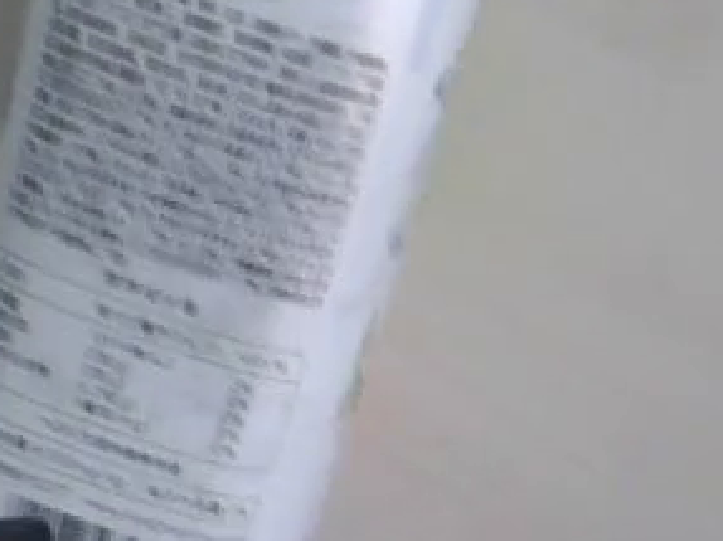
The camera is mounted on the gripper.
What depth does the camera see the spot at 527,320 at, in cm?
23.7 cm
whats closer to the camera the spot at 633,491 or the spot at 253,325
the spot at 253,325
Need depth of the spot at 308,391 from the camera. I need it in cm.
18.4 cm
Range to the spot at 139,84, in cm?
17.2 cm
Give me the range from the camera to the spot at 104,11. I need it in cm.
17.1 cm
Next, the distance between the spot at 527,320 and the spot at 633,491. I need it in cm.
4.0 cm
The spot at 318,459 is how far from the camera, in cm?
19.1 cm
